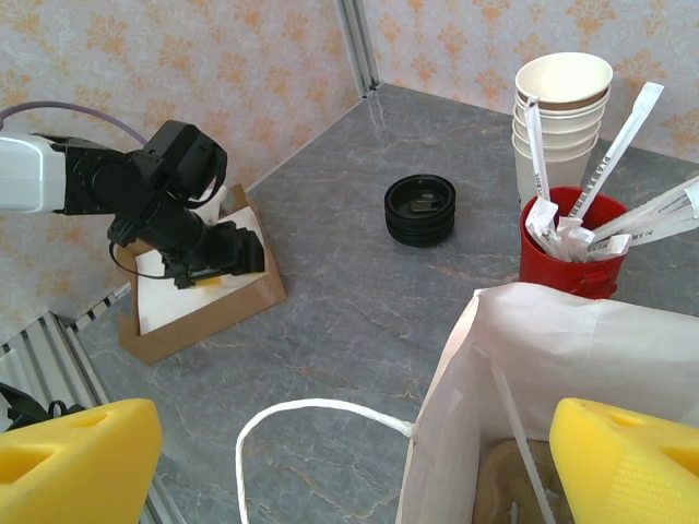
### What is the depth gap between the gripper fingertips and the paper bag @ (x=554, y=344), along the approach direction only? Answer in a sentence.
The axial distance from the jaws to the paper bag @ (x=554, y=344) is 10 cm.

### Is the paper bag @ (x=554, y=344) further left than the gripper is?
No.

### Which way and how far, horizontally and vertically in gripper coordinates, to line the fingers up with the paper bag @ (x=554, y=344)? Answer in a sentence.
The in-plane displacement from the gripper axis to the paper bag @ (x=554, y=344) amounts to 10 cm to the right and 5 cm down.

